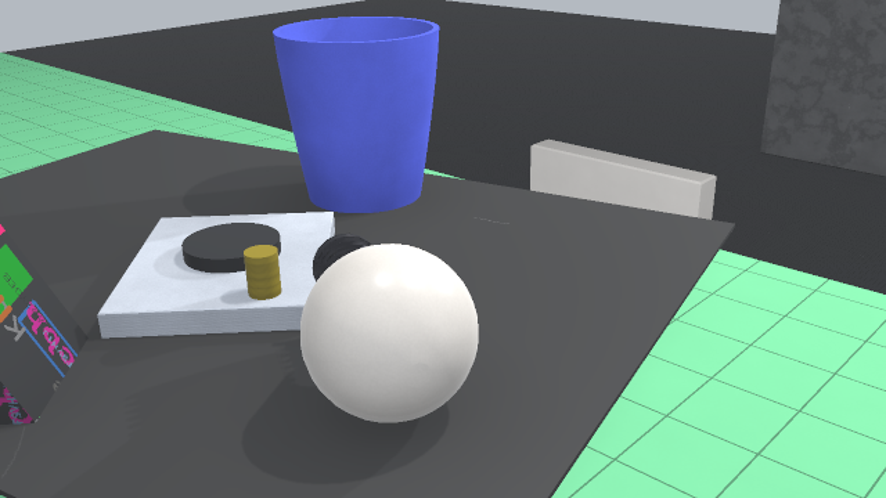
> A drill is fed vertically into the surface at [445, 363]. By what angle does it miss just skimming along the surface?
about 2°
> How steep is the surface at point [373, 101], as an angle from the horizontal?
about 83°
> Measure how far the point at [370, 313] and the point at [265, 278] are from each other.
about 0.100 meters
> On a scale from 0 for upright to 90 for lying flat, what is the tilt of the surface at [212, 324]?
about 0°
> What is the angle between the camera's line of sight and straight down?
about 67°
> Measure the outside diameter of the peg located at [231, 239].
about 0.043 meters
